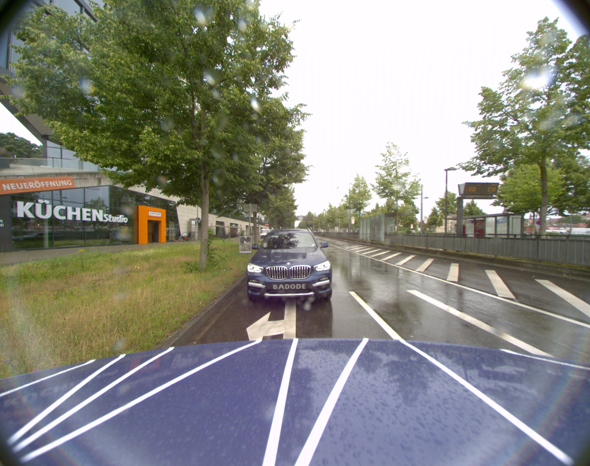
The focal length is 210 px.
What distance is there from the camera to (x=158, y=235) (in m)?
24.6

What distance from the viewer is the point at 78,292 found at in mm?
4946

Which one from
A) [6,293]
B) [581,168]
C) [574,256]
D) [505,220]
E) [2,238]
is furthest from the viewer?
[581,168]

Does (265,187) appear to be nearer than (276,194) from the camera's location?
No

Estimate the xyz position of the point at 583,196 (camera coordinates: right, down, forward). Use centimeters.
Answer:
(3040, -414, 2194)

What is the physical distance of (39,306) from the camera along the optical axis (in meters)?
3.95

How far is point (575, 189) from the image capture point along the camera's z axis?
23854 mm

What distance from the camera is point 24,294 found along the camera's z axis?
458 centimetres

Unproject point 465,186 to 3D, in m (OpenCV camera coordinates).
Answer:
(8.31, -2.37, 10.17)

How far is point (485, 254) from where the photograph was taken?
8.82m

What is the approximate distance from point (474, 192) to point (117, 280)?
49.0 feet

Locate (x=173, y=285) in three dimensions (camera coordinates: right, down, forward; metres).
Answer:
(-3.17, 1.29, 5.35)

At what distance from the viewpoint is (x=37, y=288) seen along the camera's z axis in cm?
493

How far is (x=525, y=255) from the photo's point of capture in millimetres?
7315

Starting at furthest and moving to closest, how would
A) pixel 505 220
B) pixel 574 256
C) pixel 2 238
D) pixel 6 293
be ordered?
pixel 505 220 > pixel 2 238 > pixel 574 256 > pixel 6 293

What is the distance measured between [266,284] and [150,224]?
26.7 meters

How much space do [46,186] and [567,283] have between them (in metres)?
25.6

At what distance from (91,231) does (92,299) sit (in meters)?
48.9

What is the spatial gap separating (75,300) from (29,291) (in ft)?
5.73

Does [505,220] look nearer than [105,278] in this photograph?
No

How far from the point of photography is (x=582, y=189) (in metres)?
22.4

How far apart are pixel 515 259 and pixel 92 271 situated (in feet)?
49.3

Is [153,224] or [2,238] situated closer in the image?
[2,238]
